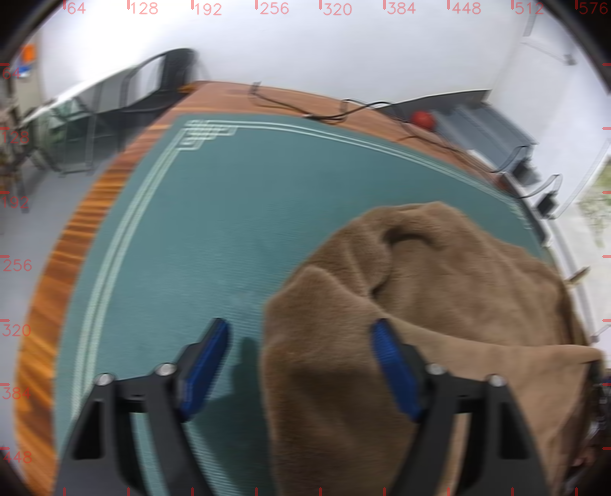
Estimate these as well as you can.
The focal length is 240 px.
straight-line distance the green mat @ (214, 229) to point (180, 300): 0.065 m
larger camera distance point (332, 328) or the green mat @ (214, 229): The green mat @ (214, 229)
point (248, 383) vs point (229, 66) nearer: Point (248, 383)
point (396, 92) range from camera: 1.347 m
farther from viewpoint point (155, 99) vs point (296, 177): Point (155, 99)
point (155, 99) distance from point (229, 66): 0.569 m
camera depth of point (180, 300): 0.143 m
